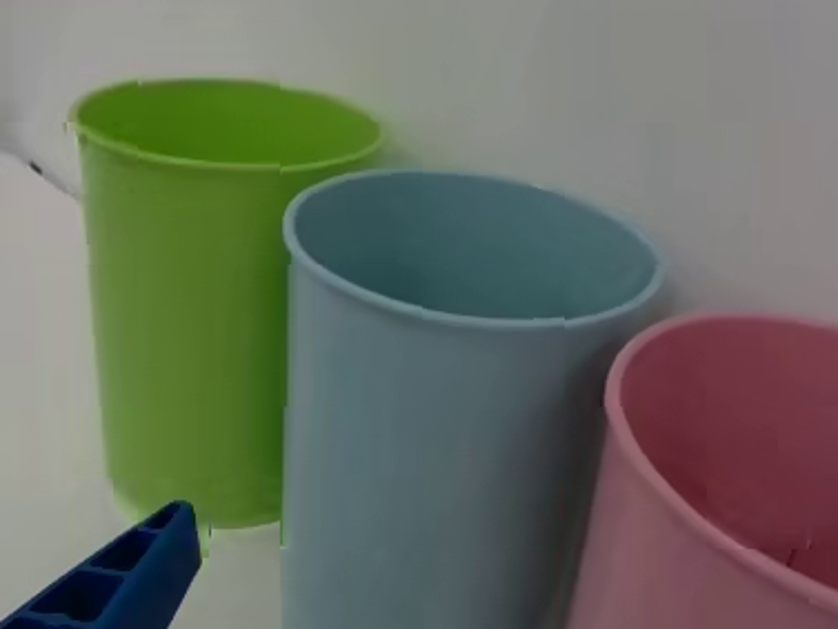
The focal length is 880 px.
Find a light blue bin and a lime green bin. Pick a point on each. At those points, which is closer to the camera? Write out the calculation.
Light blue bin: at (445, 421), depth ~ 32.8 cm
Lime green bin: at (183, 212), depth ~ 41.4 cm
Comparison: 32.8 < 41.4
Closer: light blue bin
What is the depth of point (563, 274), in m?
0.44
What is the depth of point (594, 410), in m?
0.35
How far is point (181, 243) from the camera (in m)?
0.42
